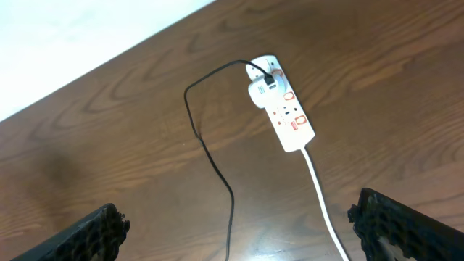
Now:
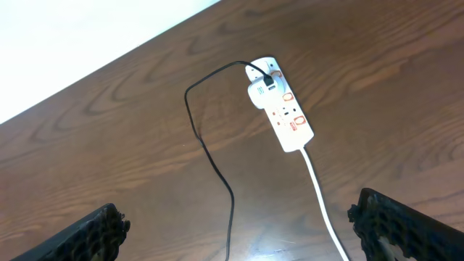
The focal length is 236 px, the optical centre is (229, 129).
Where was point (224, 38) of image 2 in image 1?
[224, 36]
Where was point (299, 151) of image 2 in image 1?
[299, 151]
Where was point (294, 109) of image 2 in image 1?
[295, 109]
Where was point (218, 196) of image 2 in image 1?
[218, 196]
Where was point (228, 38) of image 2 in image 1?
[228, 36]
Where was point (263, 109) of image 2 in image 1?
[264, 109]
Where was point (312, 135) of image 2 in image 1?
[313, 135]
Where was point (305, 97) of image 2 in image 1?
[306, 96]
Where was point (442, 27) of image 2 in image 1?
[447, 25]
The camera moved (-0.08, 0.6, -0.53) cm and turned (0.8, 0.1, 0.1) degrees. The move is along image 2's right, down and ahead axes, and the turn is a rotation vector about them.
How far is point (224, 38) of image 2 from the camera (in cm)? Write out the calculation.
Same point in image 1: (224, 36)
Lens distortion: small
With the camera's turn undone = (224, 36) rotated by (-0.8, -0.1, -0.1) degrees = (223, 40)
Shift in y = 40 - 38 = 2 px, too small to triangulate
Estimated depth ≈ 56.9 cm
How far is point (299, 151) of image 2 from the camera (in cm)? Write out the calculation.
Same point in image 1: (299, 151)
Lens distortion: small
With the camera's turn undone = (299, 151) rotated by (-0.8, -0.1, -0.1) degrees = (299, 154)
Shift in y = 154 - 151 = 3 px, too small to triangulate
Estimated depth ≈ 47.5 cm
